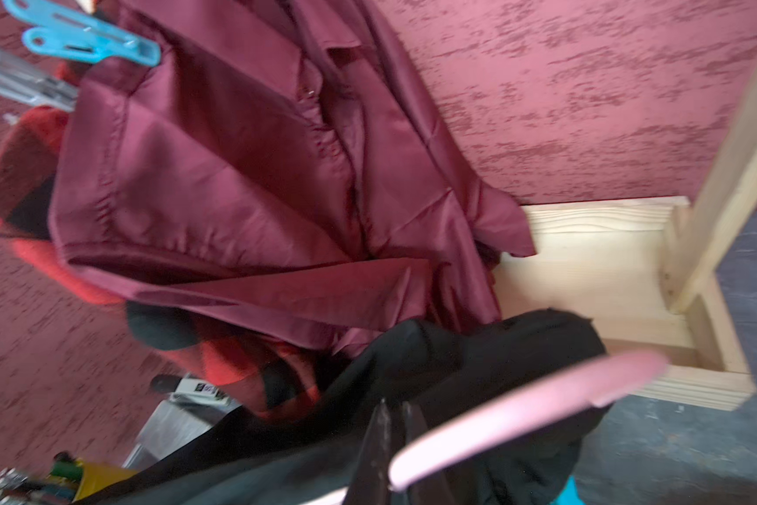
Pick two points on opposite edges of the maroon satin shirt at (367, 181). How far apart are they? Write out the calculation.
Actual size ≈ 46.3 cm
Opposite edges: (77, 101), (528, 226)
Size in pixels = sqrt((528 - 77)^2 + (226 - 101)^2) = 468 px
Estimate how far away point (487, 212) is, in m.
0.46
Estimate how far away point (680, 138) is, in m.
0.36
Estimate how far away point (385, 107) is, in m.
0.35
